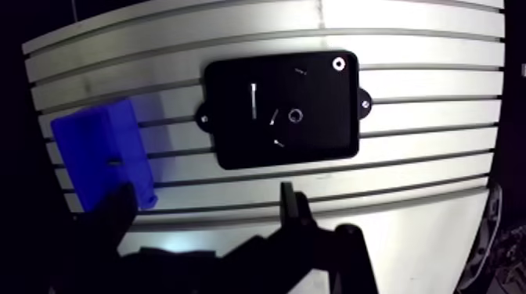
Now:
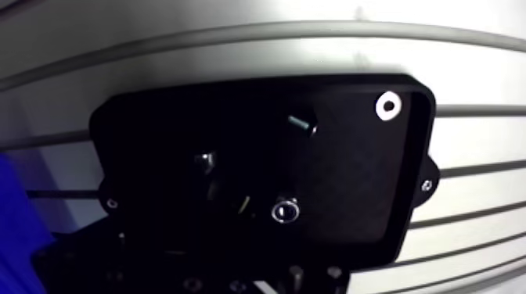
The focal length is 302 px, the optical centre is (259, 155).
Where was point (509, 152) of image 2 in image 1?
[417, 90]
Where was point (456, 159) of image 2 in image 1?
[381, 94]
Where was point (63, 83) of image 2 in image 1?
[184, 55]
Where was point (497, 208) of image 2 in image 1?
[422, 129]
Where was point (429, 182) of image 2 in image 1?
[366, 102]
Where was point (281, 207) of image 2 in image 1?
[293, 113]
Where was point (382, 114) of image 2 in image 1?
[336, 67]
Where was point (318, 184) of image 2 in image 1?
[310, 104]
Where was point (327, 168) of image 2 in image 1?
[313, 95]
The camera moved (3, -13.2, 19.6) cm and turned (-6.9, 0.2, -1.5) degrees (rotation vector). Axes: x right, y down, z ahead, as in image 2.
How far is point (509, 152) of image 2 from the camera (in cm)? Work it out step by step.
In image 1: (417, 90)
Lens distortion: too large to triangulate
Estimated depth ≈ 18.1 cm
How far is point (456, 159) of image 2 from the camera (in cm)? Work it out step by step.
In image 1: (381, 94)
Lens distortion: too large to triangulate
Estimated depth ≈ 18.5 cm
